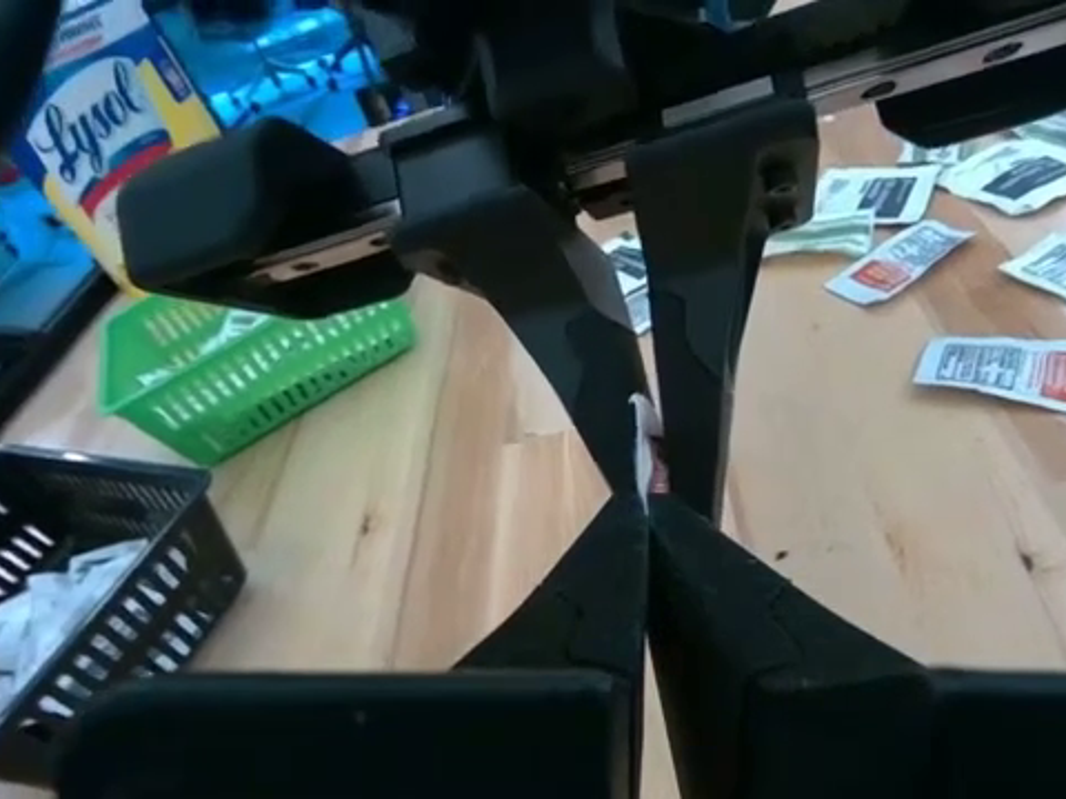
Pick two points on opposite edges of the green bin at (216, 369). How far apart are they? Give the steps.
Real span ≈ 11.8 cm
Opposite edges: (100, 380), (351, 383)
Span in pixels = √((351 - 100)² + (383 - 380)²) = 251 px
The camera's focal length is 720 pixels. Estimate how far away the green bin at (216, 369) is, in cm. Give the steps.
Distance = focal length · real span / span in pixels = 720 · 11.8 / 251 = 33.8 cm
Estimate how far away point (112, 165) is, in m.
0.404
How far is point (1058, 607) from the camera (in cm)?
19.0
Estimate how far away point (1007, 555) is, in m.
0.204
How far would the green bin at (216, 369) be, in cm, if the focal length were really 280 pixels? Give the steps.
Distance = focal length · real span / span in pixels = 280 · 11.8 / 251 = 13.2 cm
